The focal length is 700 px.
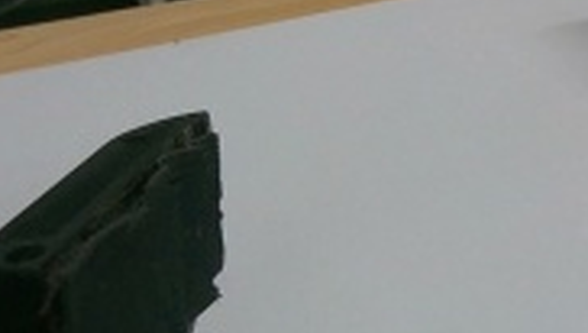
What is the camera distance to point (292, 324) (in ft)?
0.839

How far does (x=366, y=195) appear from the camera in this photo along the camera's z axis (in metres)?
0.307

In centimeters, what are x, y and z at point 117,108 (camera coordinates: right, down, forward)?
(-8.5, -2.9, 37.4)

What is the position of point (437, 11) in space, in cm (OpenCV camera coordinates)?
(9.3, -10.1, 44.6)

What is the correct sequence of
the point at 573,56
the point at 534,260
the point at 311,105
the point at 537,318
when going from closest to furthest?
the point at 537,318, the point at 534,260, the point at 311,105, the point at 573,56

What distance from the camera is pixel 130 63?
0.409m

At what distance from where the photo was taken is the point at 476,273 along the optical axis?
0.876 ft

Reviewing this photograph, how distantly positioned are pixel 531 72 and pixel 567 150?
0.244 feet

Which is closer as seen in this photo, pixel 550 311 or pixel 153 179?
pixel 153 179

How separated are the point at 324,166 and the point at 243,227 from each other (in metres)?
0.050

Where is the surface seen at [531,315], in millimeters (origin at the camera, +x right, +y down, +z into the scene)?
(86, 55, 248)

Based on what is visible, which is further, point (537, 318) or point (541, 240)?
point (541, 240)

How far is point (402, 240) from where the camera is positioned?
284 mm

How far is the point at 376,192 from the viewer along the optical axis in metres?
0.308

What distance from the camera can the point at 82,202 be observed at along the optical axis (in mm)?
79

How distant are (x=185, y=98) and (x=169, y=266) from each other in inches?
11.63

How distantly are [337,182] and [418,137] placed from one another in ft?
0.169

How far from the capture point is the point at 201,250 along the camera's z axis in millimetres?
94

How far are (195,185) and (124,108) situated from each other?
0.291 m

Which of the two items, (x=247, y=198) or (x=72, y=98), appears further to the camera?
(x=72, y=98)

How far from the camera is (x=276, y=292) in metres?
0.269

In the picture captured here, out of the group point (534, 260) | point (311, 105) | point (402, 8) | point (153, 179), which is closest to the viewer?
point (153, 179)
